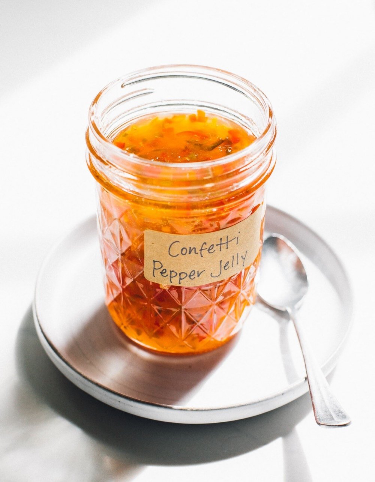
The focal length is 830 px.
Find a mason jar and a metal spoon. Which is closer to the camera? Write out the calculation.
Mason jar: at (180, 211), depth ≈ 33.4 cm
Metal spoon: at (288, 299), depth ≈ 40.0 cm
Comparison: 33.4 < 40.0
Closer: mason jar
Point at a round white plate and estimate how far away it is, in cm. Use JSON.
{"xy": [188, 377], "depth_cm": 36.7}
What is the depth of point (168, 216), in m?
0.337
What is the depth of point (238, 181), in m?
0.337
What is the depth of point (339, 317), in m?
0.391
